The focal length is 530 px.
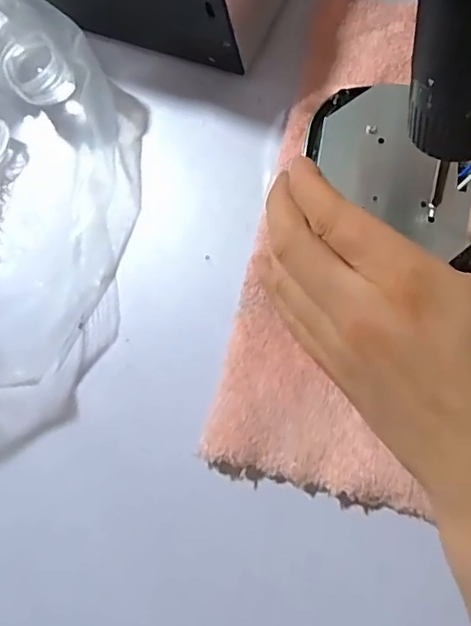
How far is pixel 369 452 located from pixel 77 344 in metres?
0.16

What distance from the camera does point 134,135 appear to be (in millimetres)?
328

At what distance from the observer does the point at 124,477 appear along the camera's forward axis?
0.48 metres

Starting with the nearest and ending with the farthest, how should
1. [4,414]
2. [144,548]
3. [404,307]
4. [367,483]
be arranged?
[404,307] → [367,483] → [4,414] → [144,548]

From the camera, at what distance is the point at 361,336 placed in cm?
21.3

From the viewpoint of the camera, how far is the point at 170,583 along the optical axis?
0.45 meters

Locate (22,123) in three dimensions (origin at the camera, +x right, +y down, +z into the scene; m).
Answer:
(-0.137, -0.125, 0.342)

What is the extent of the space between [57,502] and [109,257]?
216 millimetres

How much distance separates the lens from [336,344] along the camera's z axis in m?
0.22

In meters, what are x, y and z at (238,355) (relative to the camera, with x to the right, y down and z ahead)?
(0.003, 0.017, 0.274)

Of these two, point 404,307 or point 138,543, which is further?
point 138,543

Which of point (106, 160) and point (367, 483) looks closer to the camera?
point (367, 483)

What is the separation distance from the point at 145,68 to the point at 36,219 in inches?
4.63

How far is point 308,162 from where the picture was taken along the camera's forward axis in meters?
0.24

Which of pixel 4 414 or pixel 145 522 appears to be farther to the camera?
pixel 145 522

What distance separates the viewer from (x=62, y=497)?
45.0cm

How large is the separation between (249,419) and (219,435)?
0.01 meters

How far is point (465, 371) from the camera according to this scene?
7.58 inches

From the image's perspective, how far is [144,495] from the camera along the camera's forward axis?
0.48 meters

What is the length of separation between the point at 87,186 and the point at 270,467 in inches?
7.30

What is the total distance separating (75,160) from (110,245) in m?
0.06

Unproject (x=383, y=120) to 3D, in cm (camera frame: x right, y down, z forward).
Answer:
(7.6, -10.0, 25.0)

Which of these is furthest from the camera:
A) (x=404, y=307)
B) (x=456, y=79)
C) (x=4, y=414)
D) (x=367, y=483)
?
(x=4, y=414)
